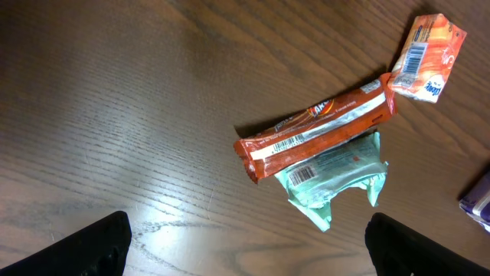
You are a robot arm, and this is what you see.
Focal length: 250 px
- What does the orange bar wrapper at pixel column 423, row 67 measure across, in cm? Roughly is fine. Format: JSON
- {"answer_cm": 5}
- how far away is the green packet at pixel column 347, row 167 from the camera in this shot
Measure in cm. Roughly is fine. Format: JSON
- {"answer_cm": 24}
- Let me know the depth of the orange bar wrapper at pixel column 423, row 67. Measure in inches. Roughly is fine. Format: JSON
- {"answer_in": 9}
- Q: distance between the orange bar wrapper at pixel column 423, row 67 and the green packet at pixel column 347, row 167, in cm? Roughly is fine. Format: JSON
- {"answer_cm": 12}
